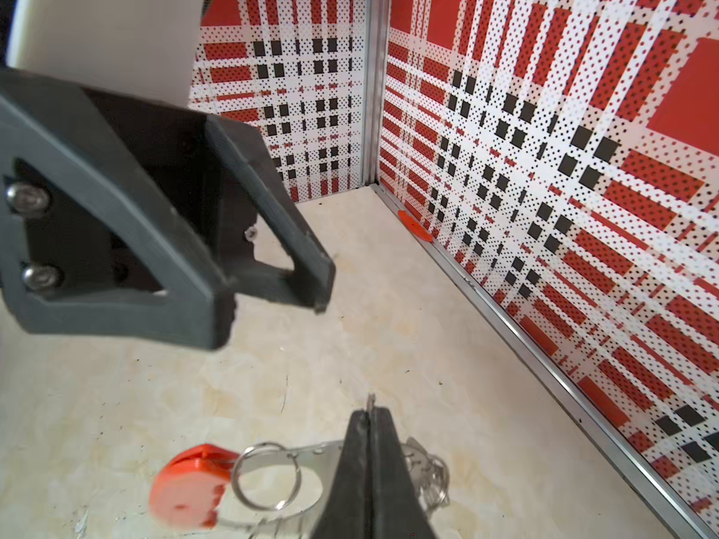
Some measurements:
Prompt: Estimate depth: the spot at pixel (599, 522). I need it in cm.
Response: Around 32.6 cm

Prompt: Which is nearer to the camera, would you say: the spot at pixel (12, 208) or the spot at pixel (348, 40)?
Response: The spot at pixel (12, 208)

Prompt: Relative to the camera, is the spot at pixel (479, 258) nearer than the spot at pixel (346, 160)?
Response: Yep

